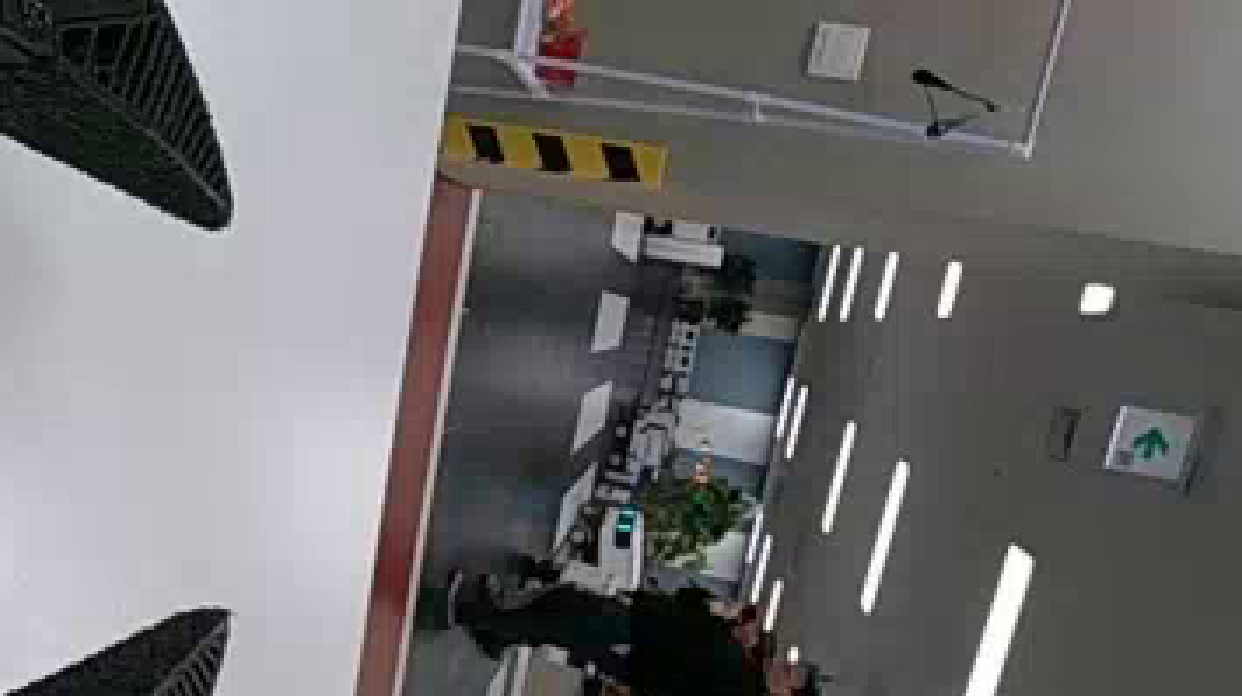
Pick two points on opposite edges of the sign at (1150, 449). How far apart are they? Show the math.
True size ≈ 22.6 cm
Edge pixels: (1145, 477), (1158, 412)
Apparent size = √((1158 − 1145)² + (477 − 412)²) = 66 px
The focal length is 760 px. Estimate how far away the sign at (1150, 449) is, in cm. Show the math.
Distance from the camera = focal length × true size / apparent size = 760 × 22.6 / 66 = 260.2 cm
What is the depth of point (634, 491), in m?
9.013
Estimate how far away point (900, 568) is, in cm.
558.6
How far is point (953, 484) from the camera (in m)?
4.886
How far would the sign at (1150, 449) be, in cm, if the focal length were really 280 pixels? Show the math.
Distance from the camera = focal length × true size / apparent size = 280 × 22.6 / 66 = 95.9 cm
